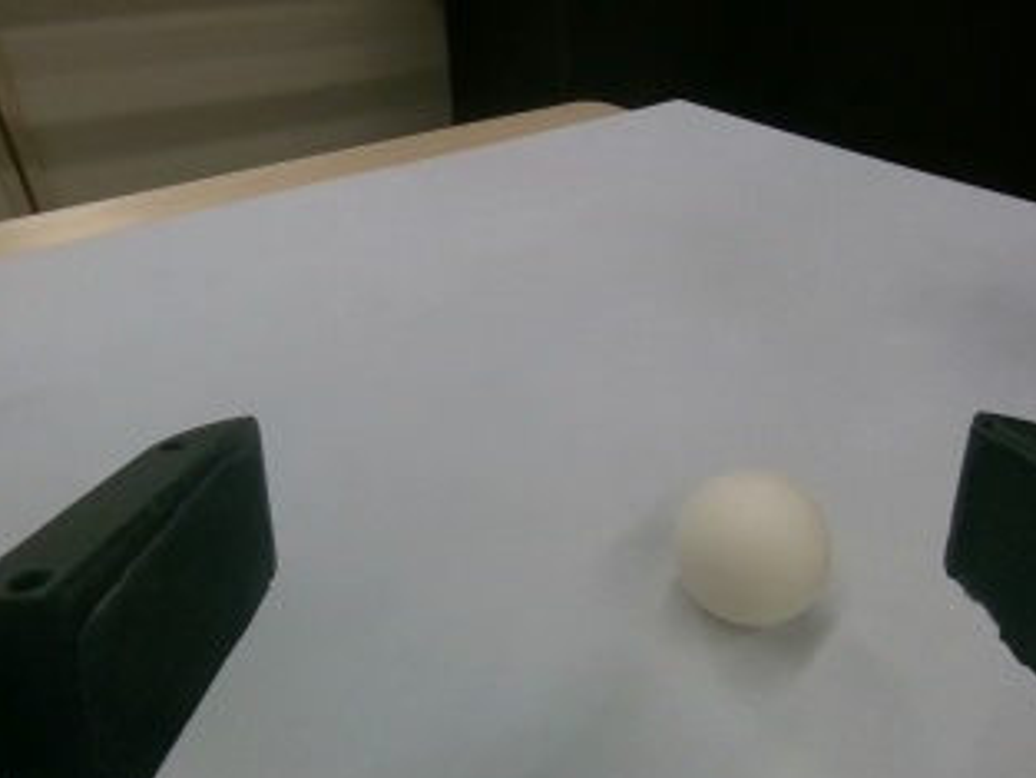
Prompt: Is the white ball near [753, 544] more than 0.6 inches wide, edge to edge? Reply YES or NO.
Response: YES

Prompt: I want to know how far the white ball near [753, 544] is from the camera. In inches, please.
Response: about 6.9 inches

